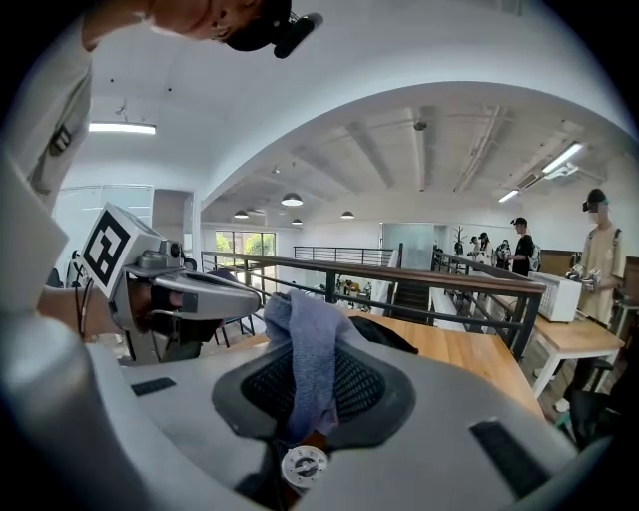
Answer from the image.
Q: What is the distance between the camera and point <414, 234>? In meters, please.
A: Roughly 5.630 m.
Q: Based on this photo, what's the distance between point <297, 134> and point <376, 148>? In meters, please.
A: Straight line: 3.170 m.
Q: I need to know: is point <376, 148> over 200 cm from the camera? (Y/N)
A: Y.
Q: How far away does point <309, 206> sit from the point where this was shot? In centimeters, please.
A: It's roughly 697.2 cm from the lens.
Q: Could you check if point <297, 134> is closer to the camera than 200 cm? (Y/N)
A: Y.
